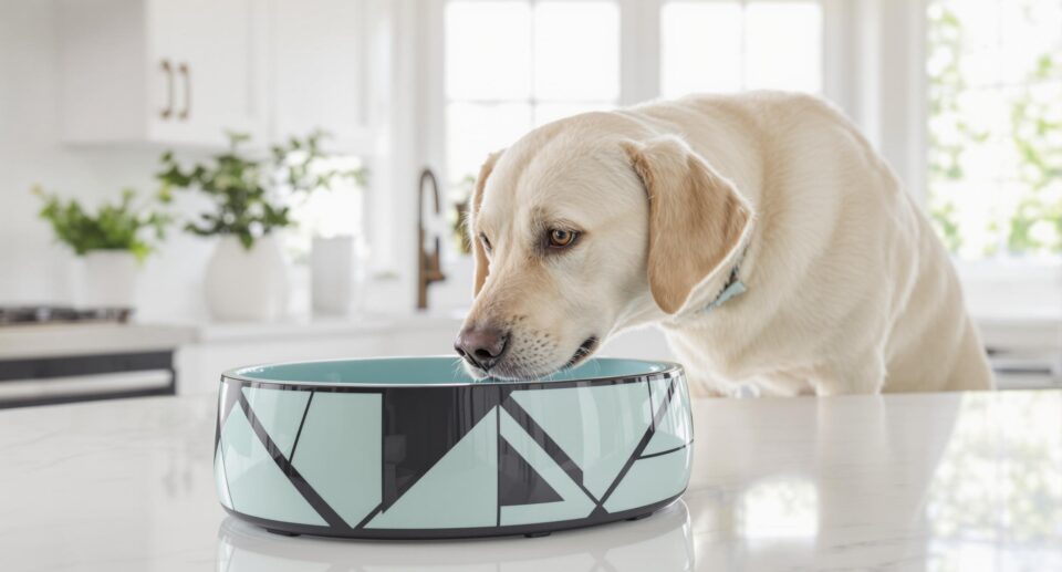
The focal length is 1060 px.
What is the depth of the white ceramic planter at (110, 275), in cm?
315.8
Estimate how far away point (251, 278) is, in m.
3.19
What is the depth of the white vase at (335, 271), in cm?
364.1
